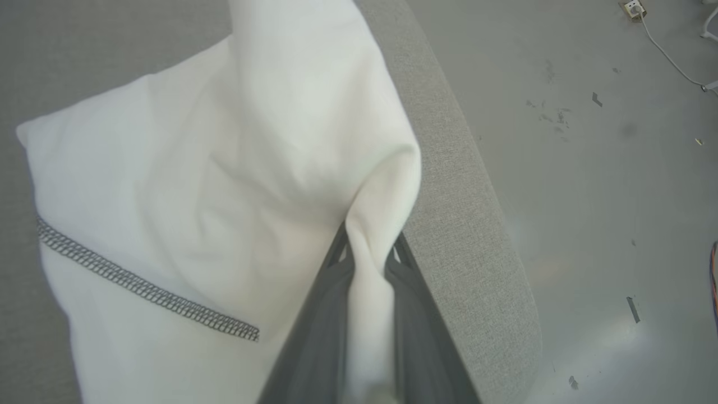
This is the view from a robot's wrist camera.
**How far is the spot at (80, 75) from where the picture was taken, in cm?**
~15.9 cm

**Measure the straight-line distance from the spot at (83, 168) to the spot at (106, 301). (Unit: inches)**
~2.6 in

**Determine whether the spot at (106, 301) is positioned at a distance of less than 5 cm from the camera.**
no

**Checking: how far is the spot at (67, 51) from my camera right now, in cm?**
~16.1 cm

